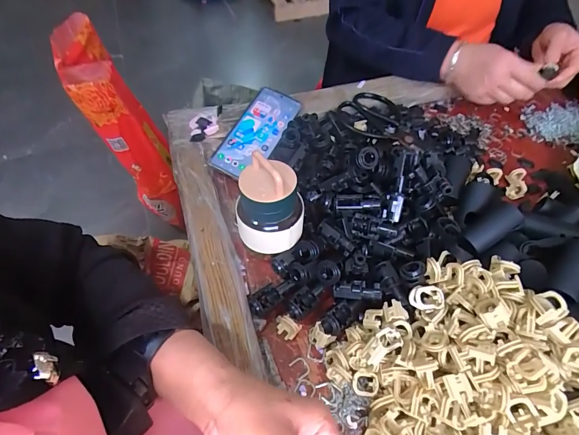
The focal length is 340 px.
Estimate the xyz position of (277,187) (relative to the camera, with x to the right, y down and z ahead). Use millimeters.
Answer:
(-12, -29, 336)

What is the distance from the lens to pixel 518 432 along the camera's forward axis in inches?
10.60

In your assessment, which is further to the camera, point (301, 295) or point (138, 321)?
point (301, 295)

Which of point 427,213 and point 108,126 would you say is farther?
point 108,126

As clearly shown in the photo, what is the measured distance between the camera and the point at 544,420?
267 mm

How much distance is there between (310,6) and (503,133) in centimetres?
200.6

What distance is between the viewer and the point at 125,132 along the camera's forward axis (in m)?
0.836

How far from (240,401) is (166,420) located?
13.9 cm

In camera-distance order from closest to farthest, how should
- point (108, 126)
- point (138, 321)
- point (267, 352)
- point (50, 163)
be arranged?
1. point (138, 321)
2. point (267, 352)
3. point (108, 126)
4. point (50, 163)

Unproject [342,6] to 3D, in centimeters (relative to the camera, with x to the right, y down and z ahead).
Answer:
(9.2, -37.1, 60.2)

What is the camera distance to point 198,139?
0.537 meters

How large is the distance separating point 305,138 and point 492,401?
0.364 meters

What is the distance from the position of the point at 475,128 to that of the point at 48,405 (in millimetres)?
638

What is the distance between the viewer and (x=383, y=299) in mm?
362

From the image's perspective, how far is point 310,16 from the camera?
86.59 inches

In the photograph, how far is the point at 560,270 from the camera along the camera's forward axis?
1.113 ft

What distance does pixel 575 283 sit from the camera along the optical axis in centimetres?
32.9

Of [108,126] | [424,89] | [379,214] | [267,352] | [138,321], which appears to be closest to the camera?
[138,321]

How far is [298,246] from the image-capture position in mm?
400

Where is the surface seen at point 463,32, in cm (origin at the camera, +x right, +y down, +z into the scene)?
(33.0, -35.1, 65.0)

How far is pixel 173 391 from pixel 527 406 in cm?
27.6

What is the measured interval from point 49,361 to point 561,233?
47.2 cm

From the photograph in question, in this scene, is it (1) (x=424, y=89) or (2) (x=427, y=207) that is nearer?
(2) (x=427, y=207)
